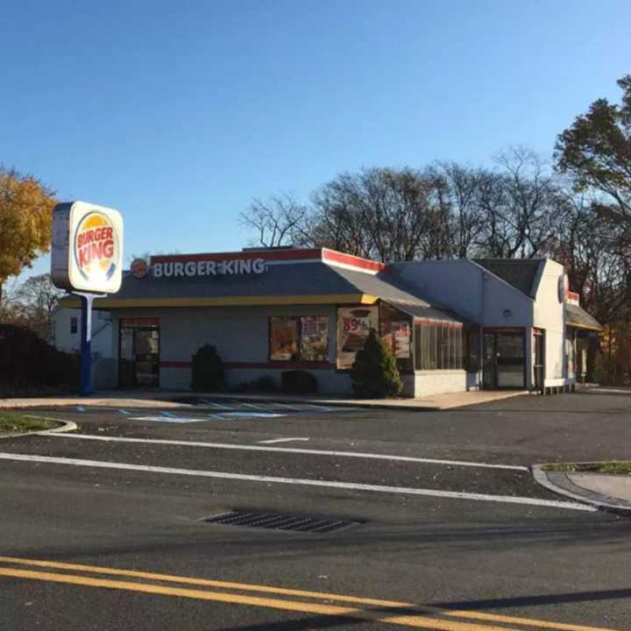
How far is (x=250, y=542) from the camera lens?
7.55m

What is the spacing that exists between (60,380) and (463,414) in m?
14.0

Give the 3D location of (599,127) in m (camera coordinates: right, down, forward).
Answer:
(11.52, -7.64, 33.84)

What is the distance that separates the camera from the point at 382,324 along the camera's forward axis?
1111 inches

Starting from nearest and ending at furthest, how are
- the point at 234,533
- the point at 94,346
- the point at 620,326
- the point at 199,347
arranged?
1. the point at 234,533
2. the point at 199,347
3. the point at 94,346
4. the point at 620,326

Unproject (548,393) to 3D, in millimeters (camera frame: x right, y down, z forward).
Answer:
(9606, 3238, 34375)

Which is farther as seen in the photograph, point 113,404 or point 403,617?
point 113,404

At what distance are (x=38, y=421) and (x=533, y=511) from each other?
34.7ft

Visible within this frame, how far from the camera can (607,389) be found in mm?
40156

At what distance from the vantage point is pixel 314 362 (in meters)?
28.4

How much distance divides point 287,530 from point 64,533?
6.86 ft

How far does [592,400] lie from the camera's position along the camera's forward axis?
101 feet

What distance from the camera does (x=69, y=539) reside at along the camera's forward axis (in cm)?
742

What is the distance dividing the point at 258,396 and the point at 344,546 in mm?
19040

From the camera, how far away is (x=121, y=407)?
873 inches

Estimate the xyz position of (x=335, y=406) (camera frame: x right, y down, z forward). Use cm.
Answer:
(58, 266, 2445)

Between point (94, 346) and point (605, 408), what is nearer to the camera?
point (605, 408)

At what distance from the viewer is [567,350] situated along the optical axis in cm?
3897

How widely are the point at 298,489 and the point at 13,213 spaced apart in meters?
31.9

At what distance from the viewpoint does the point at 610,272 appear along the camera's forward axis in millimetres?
58094

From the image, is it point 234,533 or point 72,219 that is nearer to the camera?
point 234,533

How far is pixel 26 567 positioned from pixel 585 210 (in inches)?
2095

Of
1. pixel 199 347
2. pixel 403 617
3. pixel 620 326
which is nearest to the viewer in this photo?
pixel 403 617
